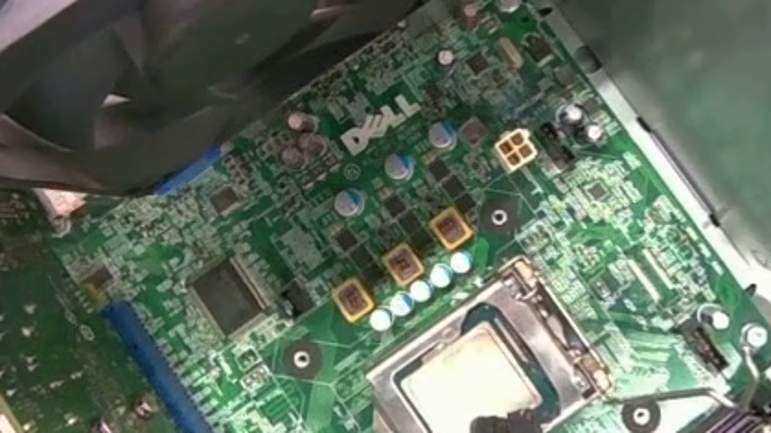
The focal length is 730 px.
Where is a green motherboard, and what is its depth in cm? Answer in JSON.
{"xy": [440, 242], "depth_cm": 23.1}
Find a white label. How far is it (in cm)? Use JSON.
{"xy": [376, 126], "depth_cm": 23.6}
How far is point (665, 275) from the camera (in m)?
0.233
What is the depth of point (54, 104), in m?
0.135
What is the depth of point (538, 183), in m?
0.235
